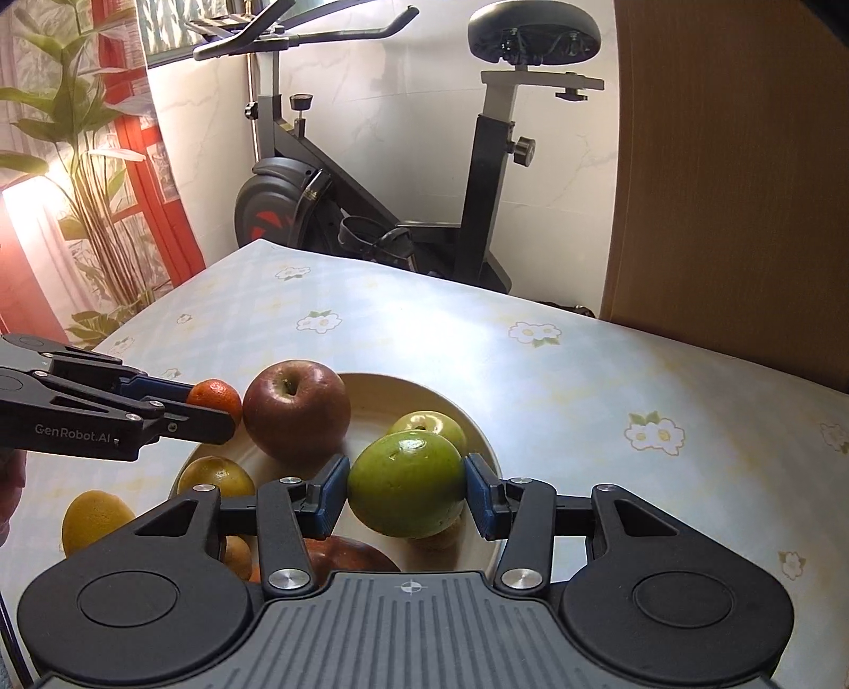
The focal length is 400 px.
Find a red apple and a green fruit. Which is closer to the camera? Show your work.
Red apple: pixel (296, 407), depth ≈ 21.3 cm
Green fruit: pixel (408, 479), depth ≈ 12.4 cm
Depths: 12.4 < 21.3
Closer to the camera: green fruit
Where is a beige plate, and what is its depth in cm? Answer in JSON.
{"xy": [381, 400], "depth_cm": 26.3}
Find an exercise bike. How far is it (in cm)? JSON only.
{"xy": [299, 199], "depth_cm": 90.2}
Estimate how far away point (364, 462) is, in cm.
13.3
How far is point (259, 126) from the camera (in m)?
0.83
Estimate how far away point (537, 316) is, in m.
0.35
